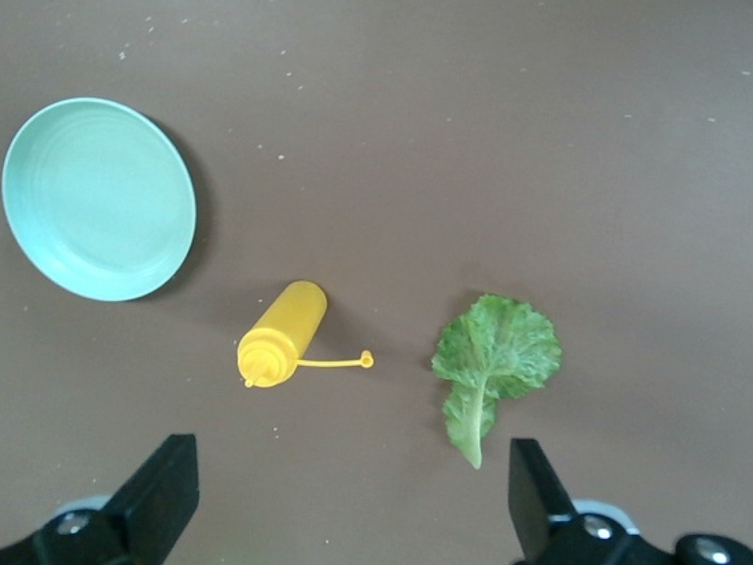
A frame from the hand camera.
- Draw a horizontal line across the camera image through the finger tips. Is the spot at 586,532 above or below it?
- In the camera image, the spot at 586,532 is below the finger tips.
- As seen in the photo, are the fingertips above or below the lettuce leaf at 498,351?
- The fingertips appear below the lettuce leaf at 498,351 in the photo.
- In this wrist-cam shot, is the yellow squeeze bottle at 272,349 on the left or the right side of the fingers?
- It's left for the yellow squeeze bottle at 272,349.
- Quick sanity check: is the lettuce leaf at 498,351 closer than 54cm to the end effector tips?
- Yes
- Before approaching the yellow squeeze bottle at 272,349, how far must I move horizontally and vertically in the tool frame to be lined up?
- Move the gripper 7.7cm to the left and 3.7cm down.
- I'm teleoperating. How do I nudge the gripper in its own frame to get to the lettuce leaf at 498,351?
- The fingertips will meet the lettuce leaf at 498,351 after a gripper-frame move of 11.7cm to the right, 7.4cm down and 35.2cm forward.
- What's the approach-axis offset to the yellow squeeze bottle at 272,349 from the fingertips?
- Roughly 23.1cm.
